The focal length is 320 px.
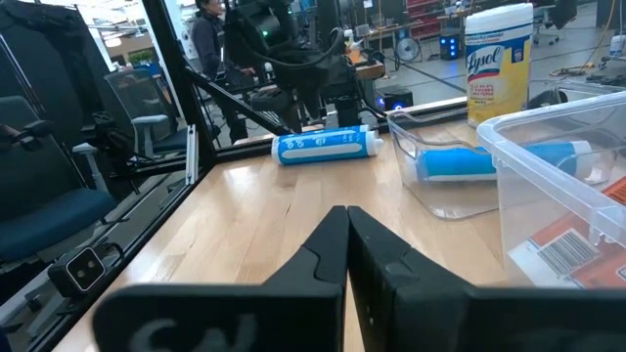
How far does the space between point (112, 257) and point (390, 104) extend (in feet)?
7.555

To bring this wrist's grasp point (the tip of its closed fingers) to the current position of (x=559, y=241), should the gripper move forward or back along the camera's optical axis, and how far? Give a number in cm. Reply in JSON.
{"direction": "forward", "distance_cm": 9.4}

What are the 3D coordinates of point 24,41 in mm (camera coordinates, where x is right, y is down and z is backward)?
(-1853, -868, -2051)

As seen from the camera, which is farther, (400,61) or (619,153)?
(400,61)

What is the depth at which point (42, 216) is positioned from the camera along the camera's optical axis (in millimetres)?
1604

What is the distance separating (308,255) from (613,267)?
0.626 ft

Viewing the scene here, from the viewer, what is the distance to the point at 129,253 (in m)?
0.485

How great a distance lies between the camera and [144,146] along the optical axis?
2.358 m

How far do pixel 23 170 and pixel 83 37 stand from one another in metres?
1.391

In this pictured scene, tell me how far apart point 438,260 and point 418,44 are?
4.837m

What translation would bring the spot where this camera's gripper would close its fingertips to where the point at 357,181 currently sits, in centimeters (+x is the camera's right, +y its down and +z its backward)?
(6.9, -0.9, -43.3)

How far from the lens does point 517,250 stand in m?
0.249

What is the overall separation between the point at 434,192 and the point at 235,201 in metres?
0.336

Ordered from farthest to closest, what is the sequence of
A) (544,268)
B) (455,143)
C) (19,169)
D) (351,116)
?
(19,169)
(351,116)
(455,143)
(544,268)

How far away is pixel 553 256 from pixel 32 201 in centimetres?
223.9

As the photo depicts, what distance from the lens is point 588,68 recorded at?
11.980 ft

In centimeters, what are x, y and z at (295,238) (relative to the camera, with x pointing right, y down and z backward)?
(-2.0, 8.4, -42.9)

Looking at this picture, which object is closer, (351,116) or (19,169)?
(351,116)

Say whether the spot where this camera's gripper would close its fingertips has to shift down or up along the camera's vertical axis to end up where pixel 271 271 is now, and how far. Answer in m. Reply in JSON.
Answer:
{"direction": "down", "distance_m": 0.095}

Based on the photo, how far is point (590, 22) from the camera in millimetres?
4460

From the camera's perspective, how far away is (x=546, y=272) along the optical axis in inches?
8.73

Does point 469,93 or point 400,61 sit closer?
point 469,93

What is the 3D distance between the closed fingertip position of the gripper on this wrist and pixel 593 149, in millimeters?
271

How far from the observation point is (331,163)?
642 millimetres

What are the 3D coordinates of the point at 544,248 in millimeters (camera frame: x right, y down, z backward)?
(161, 51, -217)

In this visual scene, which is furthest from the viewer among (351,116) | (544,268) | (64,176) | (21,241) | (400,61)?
(400,61)

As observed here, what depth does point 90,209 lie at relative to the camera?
1.611m
